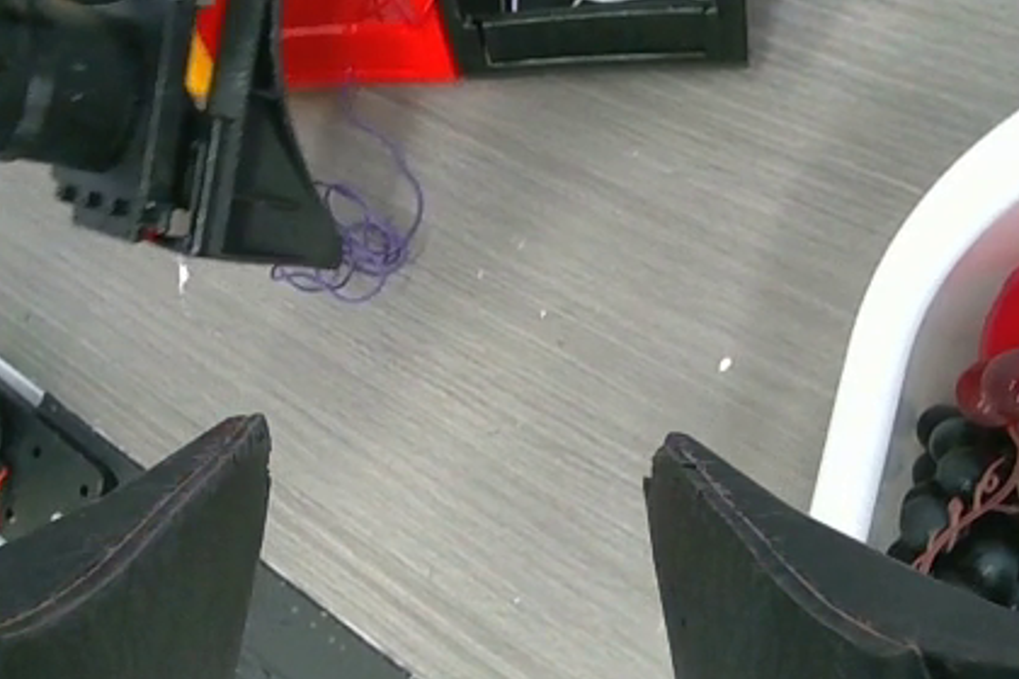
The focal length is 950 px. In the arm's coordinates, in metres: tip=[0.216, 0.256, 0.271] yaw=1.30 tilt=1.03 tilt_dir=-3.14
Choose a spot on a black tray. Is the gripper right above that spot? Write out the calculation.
Black tray: pixel (590, 42)
Going straight down, the gripper lands at: (727, 438)
Error right in the picture ≈ -0.042 m
Error up in the picture ≈ 0.154 m
Picture right, in the arm's axes = (cos(yaw), sin(yaw)) = (cos(1.30), sin(1.30)) = (0.267, 0.964)
Picture up, in the arm's axes = (-sin(yaw), cos(yaw)) = (-0.964, 0.267)
Move = error right × picture right + error up × picture up = -0.042 × (0.267, 0.964) + 0.154 × (-0.964, 0.267) = (-0.160, 0.001) m
New position = tip + move = (0.216, 0.256) + (-0.160, 0.001) = (0.056, 0.257) m
Distance to move = √((-0.160)² + 0.001²) = 0.160 m
Lined up (within 0.02 m)? 0.160 ≥ 0.02, so no
